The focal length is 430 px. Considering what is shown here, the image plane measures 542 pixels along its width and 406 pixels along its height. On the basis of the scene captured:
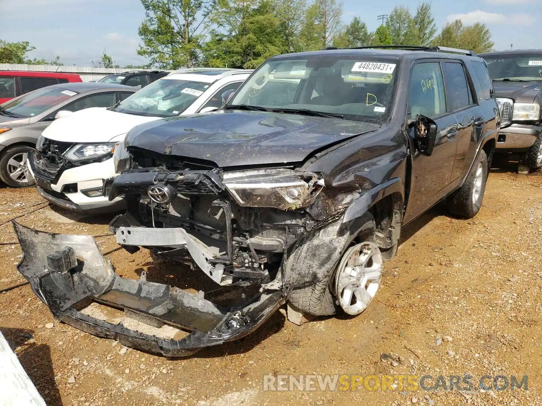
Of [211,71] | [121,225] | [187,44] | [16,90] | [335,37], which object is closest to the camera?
[121,225]

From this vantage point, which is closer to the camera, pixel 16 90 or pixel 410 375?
pixel 410 375

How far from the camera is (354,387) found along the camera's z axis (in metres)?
2.67

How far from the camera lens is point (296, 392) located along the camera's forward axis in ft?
8.64

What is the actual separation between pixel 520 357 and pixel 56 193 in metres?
4.93

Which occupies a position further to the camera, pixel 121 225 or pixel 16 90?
pixel 16 90

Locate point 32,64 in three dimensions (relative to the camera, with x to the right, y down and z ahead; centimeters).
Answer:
(-1676, -975, 3041)

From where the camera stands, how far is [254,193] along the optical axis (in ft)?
8.15

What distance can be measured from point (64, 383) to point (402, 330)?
7.70ft

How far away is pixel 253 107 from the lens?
13.2 ft

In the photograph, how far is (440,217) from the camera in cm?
575

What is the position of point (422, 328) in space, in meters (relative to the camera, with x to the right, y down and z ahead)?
(1.15, 0.95, 3.27)

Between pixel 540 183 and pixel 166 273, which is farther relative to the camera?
pixel 540 183

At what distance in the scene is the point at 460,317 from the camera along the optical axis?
3424mm

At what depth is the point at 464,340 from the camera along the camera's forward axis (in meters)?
3.13

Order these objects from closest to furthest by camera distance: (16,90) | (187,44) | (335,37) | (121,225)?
1. (121,225)
2. (16,90)
3. (187,44)
4. (335,37)

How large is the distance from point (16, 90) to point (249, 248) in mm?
8977

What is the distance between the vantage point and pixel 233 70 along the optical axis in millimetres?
6613

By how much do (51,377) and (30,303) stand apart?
107 centimetres

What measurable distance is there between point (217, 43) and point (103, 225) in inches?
1164

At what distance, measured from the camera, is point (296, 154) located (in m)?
2.63

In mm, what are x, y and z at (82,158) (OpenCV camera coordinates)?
(-2171, -509, 4980)

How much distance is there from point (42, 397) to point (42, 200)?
436 cm
